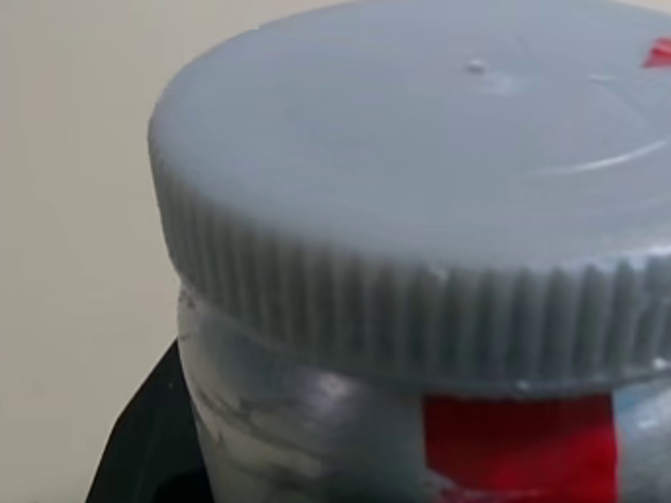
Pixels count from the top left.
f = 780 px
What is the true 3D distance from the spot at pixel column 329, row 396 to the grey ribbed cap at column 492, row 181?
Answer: 0.022 meters.
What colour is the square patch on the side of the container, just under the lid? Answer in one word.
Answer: Red
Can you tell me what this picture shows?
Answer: It shows a close-up of a container with a ribbed grey lid and a red patch on its side, in front of a plain beige background with a dark shape at the lower left.
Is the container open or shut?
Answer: Shut, with its lid on
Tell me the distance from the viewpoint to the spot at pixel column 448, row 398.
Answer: 0.061 meters.
